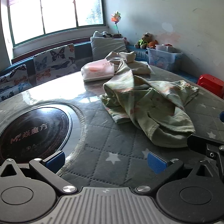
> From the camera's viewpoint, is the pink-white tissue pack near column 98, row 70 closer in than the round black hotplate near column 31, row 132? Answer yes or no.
No
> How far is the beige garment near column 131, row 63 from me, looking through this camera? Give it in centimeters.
~57.2 cm
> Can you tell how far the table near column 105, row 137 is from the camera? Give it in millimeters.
~248 mm
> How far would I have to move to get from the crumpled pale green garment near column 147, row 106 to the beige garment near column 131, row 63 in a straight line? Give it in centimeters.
~35.8 cm
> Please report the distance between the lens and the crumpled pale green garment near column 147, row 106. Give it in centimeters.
~28.8 cm
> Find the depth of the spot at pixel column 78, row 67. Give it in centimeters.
~178.3 cm
